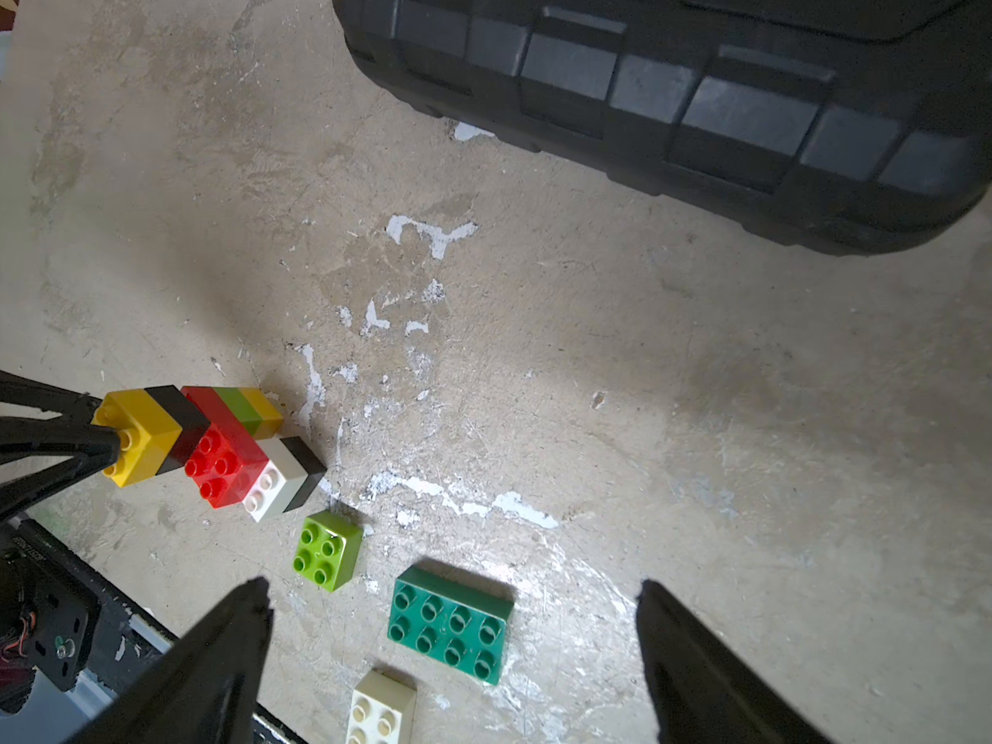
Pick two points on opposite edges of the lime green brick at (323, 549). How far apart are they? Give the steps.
Real span ~ 3.6 cm
Edge pixels: (299, 543), (356, 558)
Apparent span = sqrt((356 - 299)**2 + (558 - 543)**2) = 59 px
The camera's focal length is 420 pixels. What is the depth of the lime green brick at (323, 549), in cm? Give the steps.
Distance = focal length * real span / apparent span = 420 * 3.6 / 59 = 25.6 cm
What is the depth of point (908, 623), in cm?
17.4
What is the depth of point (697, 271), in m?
0.209
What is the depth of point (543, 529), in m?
0.227
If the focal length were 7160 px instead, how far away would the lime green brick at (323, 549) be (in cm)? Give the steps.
Distance = focal length * real span / apparent span = 7160 * 3.6 / 59 = 436.9 cm
